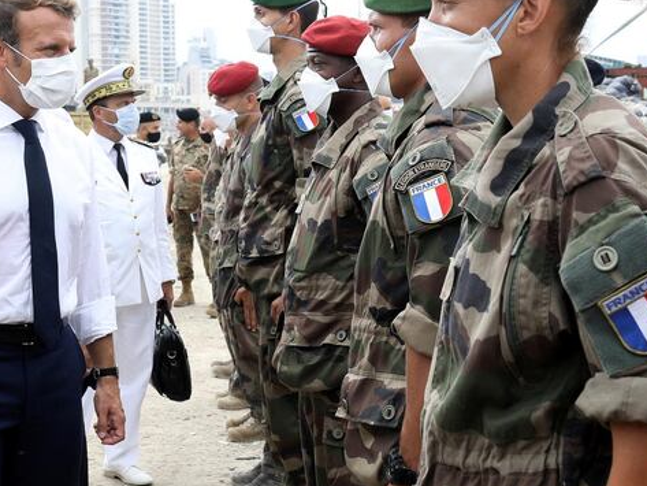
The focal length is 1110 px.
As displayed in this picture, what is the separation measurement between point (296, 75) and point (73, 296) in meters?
2.15

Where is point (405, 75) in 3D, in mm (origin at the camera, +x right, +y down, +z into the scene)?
(264, -537, 3554)

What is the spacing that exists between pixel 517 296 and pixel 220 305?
4277mm

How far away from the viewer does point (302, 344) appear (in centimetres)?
396

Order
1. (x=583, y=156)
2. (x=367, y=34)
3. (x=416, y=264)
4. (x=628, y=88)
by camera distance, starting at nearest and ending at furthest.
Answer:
(x=583, y=156) < (x=416, y=264) < (x=367, y=34) < (x=628, y=88)

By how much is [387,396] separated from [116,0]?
6541cm

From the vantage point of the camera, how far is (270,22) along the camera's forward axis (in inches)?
225

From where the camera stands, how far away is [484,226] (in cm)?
197

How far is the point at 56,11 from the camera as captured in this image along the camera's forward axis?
137 inches

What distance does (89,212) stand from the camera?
347cm

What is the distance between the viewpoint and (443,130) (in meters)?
3.02

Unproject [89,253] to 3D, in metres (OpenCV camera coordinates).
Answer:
(-0.72, 0.03, 3.51)

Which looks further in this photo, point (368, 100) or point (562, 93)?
point (368, 100)

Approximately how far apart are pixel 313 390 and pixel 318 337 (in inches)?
7.4

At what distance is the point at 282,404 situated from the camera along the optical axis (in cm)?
489

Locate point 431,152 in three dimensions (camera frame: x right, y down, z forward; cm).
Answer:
(29, -24, 292)

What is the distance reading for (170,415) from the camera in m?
7.79

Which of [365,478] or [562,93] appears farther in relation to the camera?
[365,478]

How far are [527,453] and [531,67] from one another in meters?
0.73

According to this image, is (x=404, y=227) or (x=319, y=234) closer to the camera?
(x=404, y=227)

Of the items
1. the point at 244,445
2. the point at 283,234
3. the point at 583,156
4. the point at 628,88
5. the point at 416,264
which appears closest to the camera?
the point at 583,156

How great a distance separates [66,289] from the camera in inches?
131

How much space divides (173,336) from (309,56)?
157 centimetres
